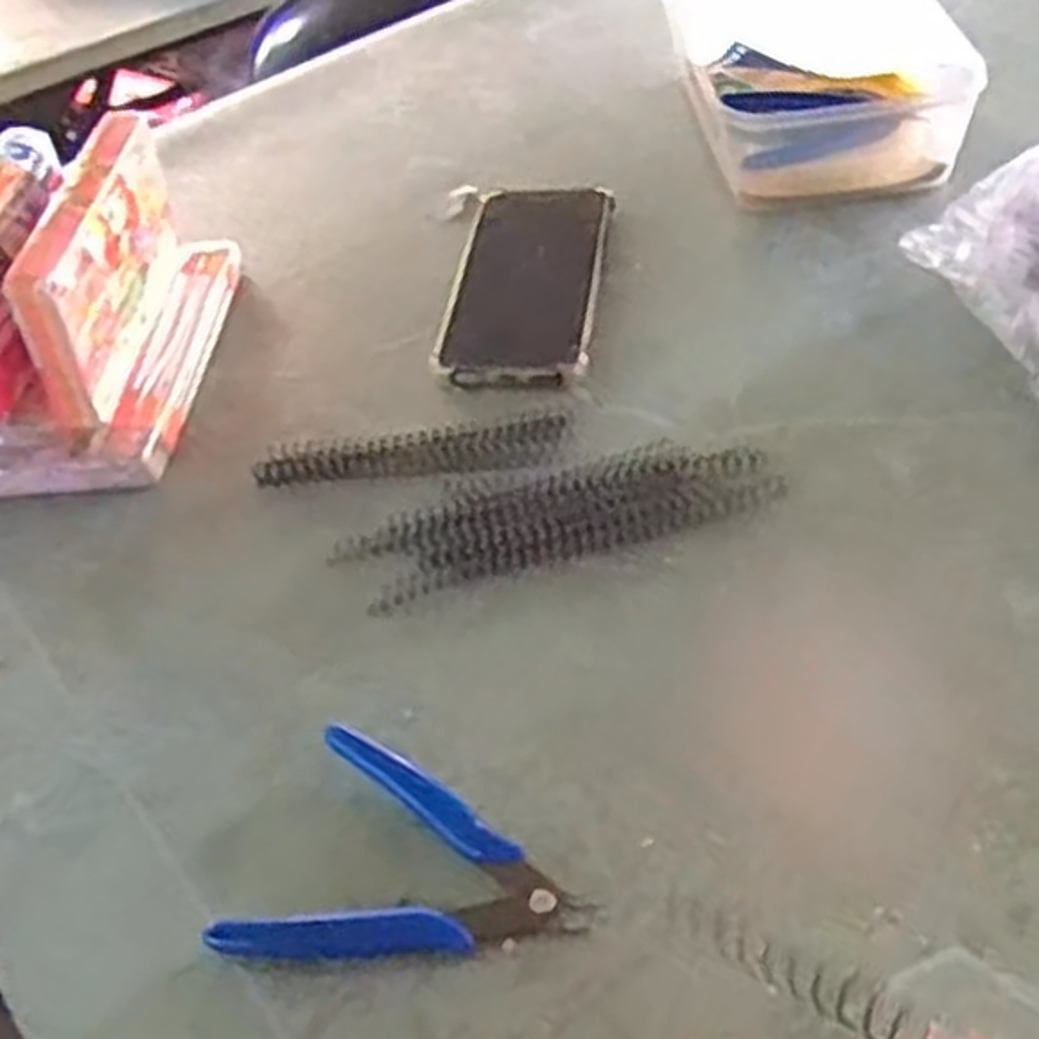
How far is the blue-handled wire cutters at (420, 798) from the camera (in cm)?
44.3
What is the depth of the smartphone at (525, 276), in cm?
70.0
